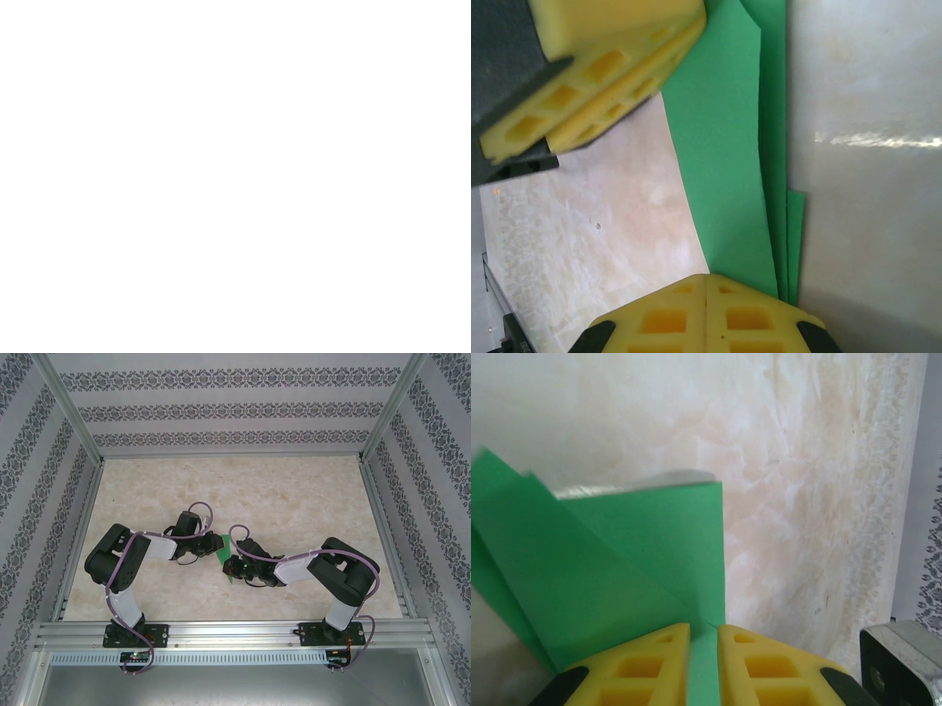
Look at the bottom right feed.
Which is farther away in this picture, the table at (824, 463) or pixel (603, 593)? The table at (824, 463)
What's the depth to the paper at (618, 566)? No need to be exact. 8 cm
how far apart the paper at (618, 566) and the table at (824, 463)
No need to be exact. 15 cm
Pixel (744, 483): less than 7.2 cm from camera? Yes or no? No
